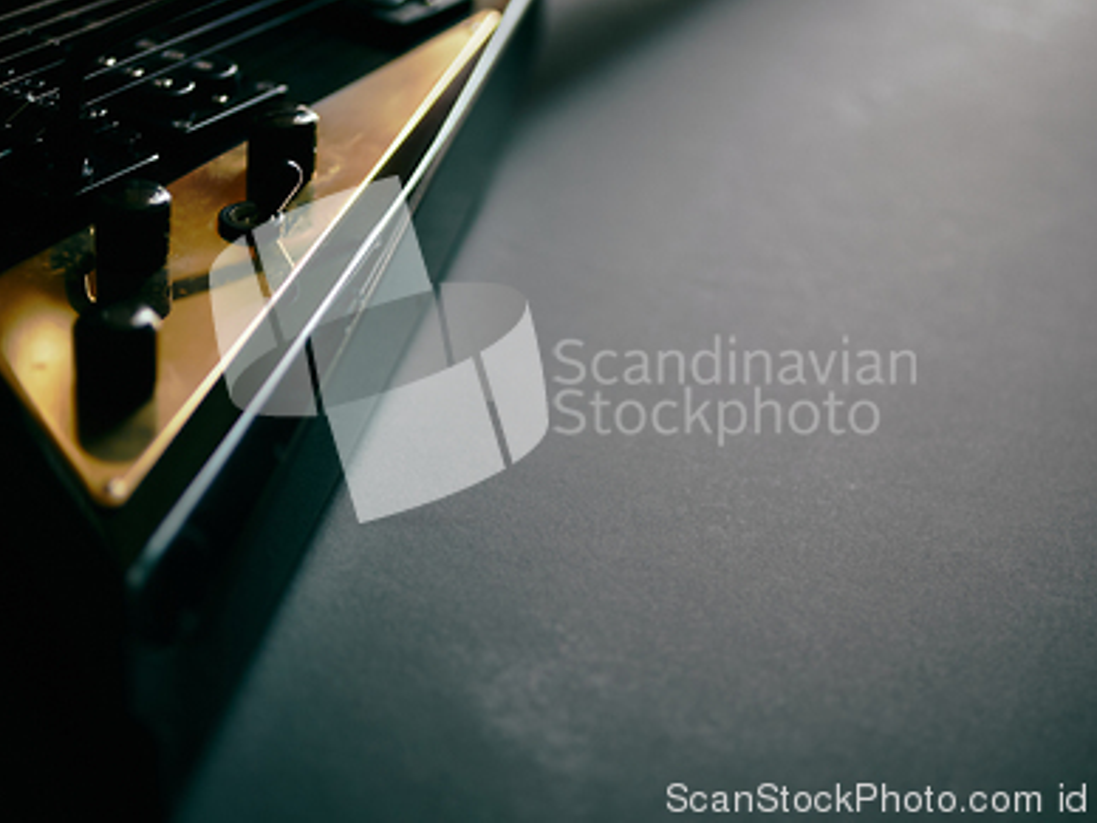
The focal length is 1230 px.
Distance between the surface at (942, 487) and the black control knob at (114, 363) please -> 15.1 cm
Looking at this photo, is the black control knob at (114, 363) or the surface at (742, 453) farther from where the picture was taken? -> the surface at (742, 453)
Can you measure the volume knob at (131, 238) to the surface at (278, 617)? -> 7.0 cm
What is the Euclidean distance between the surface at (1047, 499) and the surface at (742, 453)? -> 5.8 cm
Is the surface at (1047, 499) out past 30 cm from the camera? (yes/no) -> no
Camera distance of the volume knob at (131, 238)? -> 21.4 cm
